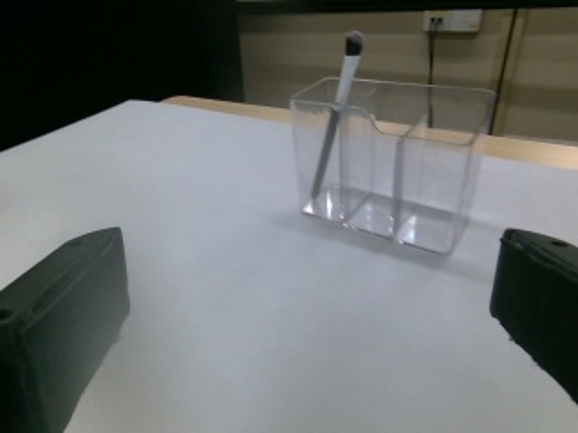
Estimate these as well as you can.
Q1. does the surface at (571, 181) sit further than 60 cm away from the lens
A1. no

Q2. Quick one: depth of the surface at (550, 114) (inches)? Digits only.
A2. 52.0

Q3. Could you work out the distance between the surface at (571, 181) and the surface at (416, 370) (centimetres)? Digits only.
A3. 25.2

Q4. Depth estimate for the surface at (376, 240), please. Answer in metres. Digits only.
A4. 0.301

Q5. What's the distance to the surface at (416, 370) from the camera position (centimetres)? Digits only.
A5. 20.8

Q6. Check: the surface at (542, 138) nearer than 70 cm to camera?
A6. no

